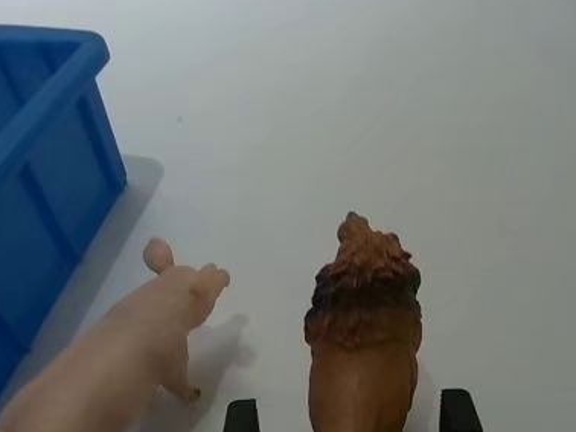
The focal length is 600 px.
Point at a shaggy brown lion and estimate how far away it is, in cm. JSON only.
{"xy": [363, 354], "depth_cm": 16.2}
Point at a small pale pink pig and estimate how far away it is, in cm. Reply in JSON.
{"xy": [115, 379], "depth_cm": 17.0}
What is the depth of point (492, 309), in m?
0.24
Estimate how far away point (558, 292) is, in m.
0.25
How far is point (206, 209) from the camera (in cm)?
29.3
